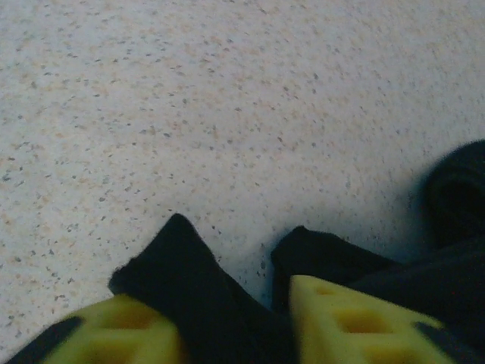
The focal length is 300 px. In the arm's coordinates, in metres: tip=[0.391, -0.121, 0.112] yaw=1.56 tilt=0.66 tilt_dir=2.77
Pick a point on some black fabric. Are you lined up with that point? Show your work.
Black fabric: pixel (449, 218)
Spot straight below the gripper: (207, 256)
Gap right in the picture ≈ 0.169 m
Gap up in the picture ≈ 0.025 m
Picture right, in the arm's axes = (cos(yaw), sin(yaw)) = (cos(1.56), sin(1.56)) = (0.011, 1.000)
Picture up, in the arm's axes = (-sin(yaw), cos(yaw)) = (-1.000, 0.011)
Move = gap right × picture right + gap up × picture up = 0.169 × (0.011, 1.000) + 0.025 × (-1.000, 0.011) = (-0.023, 0.169) m
New position = tip + move = (0.391, -0.121) + (-0.023, 0.169) = (0.368, 0.048) m
Length of the move = √((-0.023)² + 0.169²) = 0.171 m
Lined up (within 0.02 m)? 0.171 ≥ 0.02, so no
